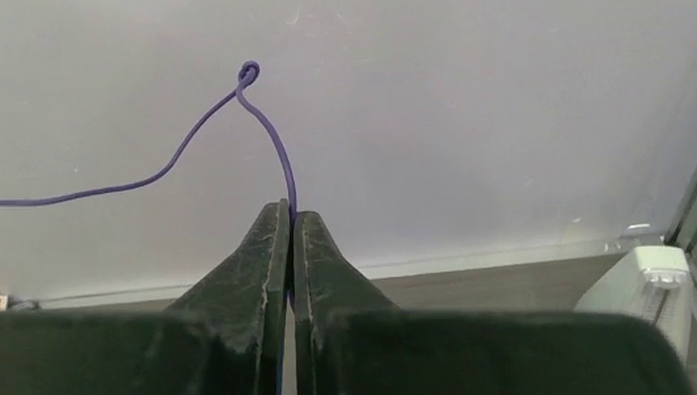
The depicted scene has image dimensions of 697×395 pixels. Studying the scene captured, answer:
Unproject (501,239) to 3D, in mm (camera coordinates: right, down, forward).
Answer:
(194, 52, 751)

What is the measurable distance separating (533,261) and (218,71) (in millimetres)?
467

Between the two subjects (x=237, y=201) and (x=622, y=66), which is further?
(x=237, y=201)

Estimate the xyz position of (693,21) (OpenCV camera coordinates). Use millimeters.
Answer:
(313, -161, 528)

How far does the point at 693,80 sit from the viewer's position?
22.81 inches

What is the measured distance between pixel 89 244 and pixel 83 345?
0.757 metres

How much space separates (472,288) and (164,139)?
0.418 meters

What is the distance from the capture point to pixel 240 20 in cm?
49.5

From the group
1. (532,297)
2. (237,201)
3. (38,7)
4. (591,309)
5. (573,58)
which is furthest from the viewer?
(532,297)

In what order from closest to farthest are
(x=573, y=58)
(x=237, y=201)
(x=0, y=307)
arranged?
(x=573, y=58) < (x=237, y=201) < (x=0, y=307)

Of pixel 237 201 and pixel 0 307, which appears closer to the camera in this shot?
pixel 237 201

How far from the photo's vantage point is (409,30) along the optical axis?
0.516m

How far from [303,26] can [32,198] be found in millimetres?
398

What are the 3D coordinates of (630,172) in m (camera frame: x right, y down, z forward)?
(0.321, -0.030, 0.673)

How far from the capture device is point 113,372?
0.032 m

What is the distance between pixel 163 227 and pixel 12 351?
69.9 cm

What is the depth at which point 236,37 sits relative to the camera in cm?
50.8

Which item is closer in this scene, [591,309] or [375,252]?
[591,309]

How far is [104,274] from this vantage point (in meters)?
0.766

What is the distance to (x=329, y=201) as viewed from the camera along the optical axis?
26.21 inches

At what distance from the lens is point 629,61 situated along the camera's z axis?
1.825 feet

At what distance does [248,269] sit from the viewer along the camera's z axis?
0.099 meters
